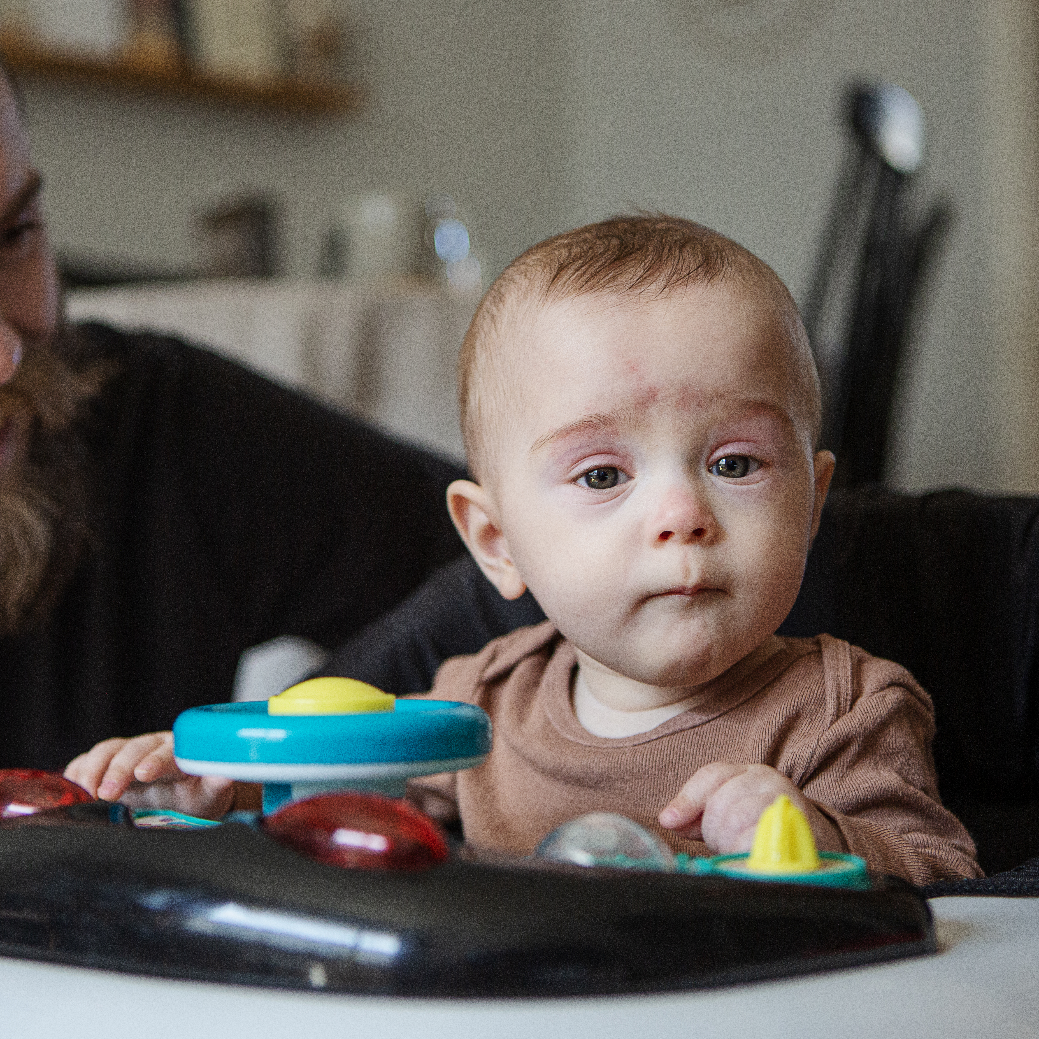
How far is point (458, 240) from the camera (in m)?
2.818
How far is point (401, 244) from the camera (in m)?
2.707
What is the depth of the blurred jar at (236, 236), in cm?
275.8
